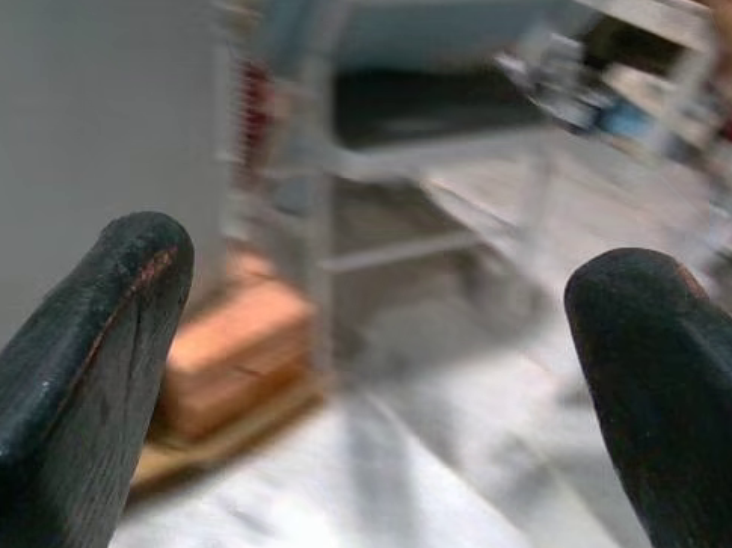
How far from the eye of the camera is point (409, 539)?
0.837 m

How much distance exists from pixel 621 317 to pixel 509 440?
92.5 cm

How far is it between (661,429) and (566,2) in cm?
89.4

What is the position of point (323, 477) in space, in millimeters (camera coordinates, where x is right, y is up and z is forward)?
(-61, -290, 878)

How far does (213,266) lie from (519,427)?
1.770 feet

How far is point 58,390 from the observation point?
0.059 meters

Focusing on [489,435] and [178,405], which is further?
[489,435]

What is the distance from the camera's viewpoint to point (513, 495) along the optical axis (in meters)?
0.900

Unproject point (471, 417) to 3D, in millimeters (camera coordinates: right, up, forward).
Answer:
(164, -224, 978)

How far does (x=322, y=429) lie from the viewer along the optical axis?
3.043 feet

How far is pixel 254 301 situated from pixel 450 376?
1.216 feet

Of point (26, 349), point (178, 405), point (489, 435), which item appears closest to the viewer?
point (26, 349)

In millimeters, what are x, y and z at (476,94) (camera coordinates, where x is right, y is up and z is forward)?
(167, 273, 923)

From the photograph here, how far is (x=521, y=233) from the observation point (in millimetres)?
1070

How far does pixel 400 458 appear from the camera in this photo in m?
0.913

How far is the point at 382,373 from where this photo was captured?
1.013m

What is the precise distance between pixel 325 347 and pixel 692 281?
0.902 metres

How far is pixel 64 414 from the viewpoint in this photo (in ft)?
0.194

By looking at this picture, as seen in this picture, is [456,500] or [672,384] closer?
[672,384]

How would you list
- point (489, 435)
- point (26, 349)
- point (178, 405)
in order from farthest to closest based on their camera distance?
point (489, 435)
point (178, 405)
point (26, 349)

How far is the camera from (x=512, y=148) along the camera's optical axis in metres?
0.908

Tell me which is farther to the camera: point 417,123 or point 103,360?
point 417,123
